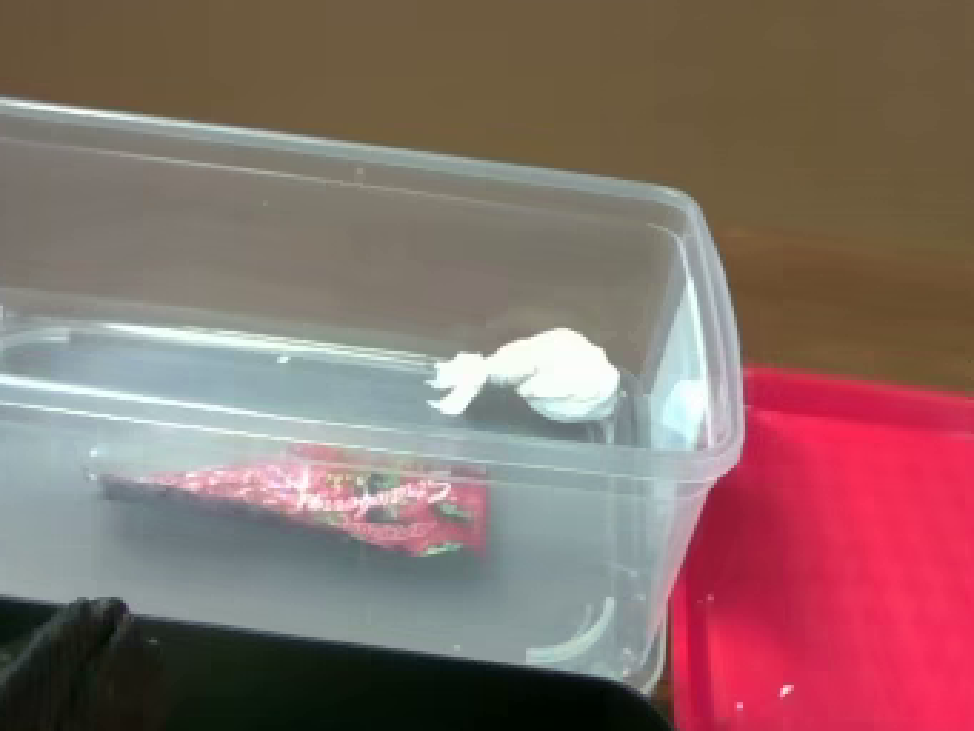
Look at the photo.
- how far sideways is the red wrapper at (329, 498) from the tool tip
- Roughly 9.7 centimetres to the left for the red wrapper at (329, 498).
- Along the gripper's pointing direction, would the red wrapper at (329, 498) lie beyond a 10 centimetres advance? Yes or no?
- yes
